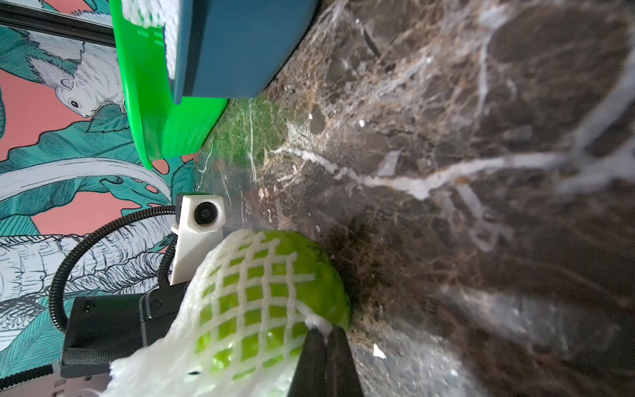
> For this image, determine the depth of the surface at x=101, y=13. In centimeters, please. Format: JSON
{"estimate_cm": 53.8}
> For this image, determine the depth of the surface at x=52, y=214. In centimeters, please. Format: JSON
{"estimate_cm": 53.7}
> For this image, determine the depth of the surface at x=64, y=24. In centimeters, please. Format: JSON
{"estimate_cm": 54.1}
